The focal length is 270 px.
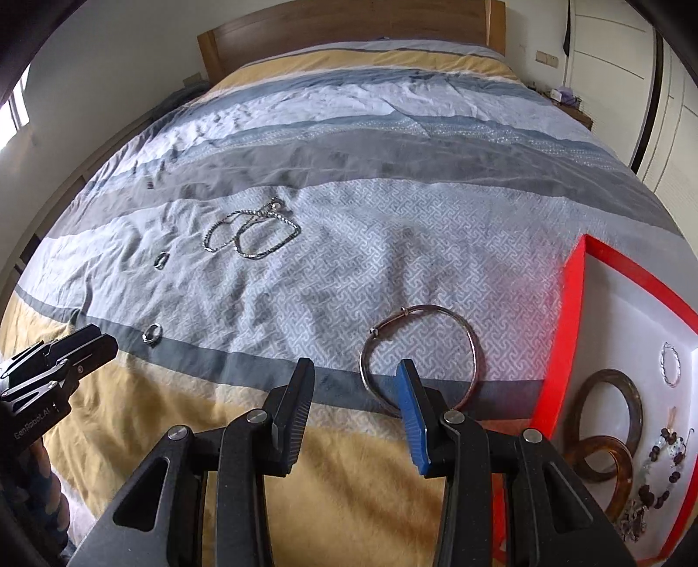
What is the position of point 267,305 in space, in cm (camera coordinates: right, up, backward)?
(-6.0, -0.6, -17.8)

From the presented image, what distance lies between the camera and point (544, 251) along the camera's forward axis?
173 millimetres

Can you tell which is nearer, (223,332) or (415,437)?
(415,437)

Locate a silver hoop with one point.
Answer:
[671,364]

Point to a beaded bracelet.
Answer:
(667, 470)

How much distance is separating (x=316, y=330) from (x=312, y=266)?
51 millimetres

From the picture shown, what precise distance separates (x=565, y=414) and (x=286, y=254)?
222 millimetres

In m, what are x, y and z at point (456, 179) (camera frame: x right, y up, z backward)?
(0.098, 0.114, -0.232)

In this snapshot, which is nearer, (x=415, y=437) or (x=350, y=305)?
(x=415, y=437)

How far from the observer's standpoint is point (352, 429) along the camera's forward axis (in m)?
0.128

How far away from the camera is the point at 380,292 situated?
171mm

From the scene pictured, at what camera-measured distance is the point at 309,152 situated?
0.304 meters

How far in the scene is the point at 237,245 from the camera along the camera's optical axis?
217mm

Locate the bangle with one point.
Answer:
(421, 349)

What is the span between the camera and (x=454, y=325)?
6.06 inches

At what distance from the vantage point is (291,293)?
17.9 centimetres

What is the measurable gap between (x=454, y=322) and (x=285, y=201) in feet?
0.624

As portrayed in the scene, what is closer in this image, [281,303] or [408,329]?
[408,329]

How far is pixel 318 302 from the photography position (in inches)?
6.82

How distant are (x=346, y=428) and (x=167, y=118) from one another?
1.417 meters
